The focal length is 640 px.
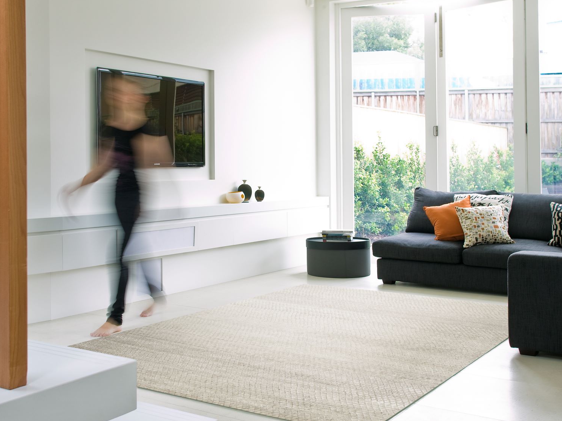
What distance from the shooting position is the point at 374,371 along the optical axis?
319cm

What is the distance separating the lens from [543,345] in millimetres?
3341

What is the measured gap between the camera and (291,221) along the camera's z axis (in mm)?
6743

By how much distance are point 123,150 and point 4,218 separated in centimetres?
268

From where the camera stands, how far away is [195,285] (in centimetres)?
561

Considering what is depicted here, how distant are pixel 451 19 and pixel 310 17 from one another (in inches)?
61.7

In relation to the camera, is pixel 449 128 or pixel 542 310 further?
pixel 449 128

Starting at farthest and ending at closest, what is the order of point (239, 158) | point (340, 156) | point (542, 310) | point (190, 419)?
1. point (340, 156)
2. point (239, 158)
3. point (542, 310)
4. point (190, 419)

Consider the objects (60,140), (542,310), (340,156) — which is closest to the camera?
(542,310)

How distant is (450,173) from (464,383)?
4475mm

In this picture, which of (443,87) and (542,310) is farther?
(443,87)

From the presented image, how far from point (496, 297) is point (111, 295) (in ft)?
9.98

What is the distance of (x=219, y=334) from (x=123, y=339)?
1.89ft

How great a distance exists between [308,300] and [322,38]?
12.0 feet

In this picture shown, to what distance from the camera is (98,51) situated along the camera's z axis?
190 inches

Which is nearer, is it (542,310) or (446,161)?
(542,310)

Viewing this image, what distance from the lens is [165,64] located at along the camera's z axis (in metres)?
5.46

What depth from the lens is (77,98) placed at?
4.62 metres

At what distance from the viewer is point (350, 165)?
762cm

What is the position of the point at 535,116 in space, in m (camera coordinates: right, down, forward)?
(2.62, -0.96, 6.71)

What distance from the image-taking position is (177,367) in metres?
3.24

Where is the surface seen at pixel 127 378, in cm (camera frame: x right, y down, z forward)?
(-37, 41, 155)

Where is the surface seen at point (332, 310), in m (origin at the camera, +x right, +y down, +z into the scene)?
(0.38, 0.73, 4.68)
